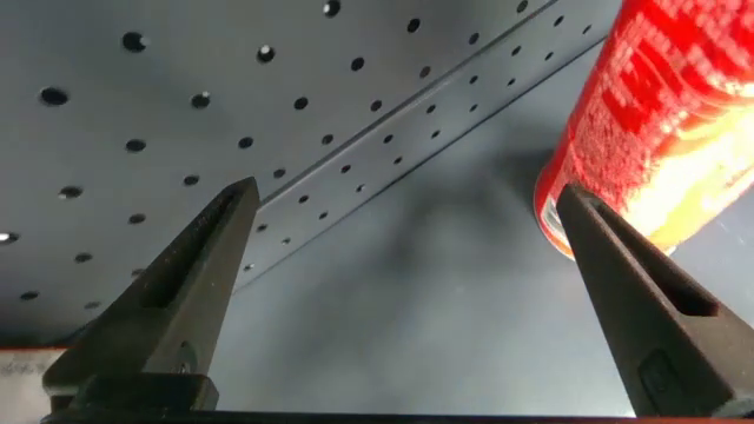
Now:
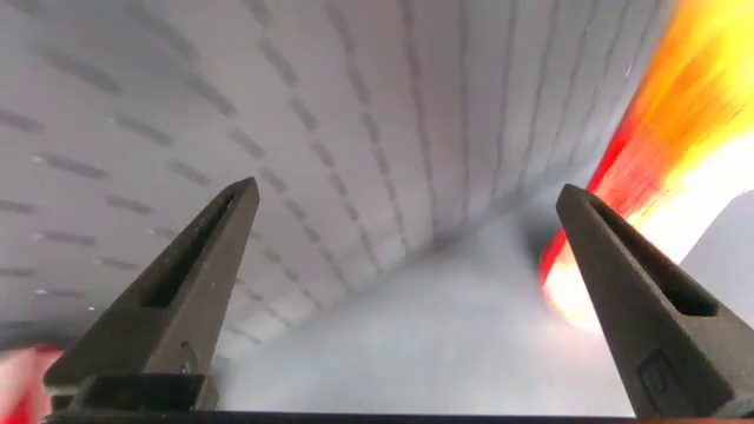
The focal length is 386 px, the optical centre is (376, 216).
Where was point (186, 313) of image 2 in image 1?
on the gripper
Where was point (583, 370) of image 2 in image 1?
hidden
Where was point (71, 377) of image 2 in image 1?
on the gripper
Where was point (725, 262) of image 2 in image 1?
out of view
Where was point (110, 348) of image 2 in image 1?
on the gripper
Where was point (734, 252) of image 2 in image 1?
out of view
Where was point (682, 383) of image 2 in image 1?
on the gripper
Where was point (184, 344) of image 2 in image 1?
on the gripper
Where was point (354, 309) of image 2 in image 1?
[330, 248]
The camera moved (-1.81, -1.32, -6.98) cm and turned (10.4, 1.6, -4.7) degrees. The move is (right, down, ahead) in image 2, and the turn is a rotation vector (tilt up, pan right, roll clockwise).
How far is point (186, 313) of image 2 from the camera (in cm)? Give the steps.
Same point in image 1: it moves with the camera, so can't triangulate
Depth by eye ≈ 8.0 cm
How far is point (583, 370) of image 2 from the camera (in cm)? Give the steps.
Same point in image 1: hidden, so can't triangulate
Depth by eye ≈ 23.8 cm
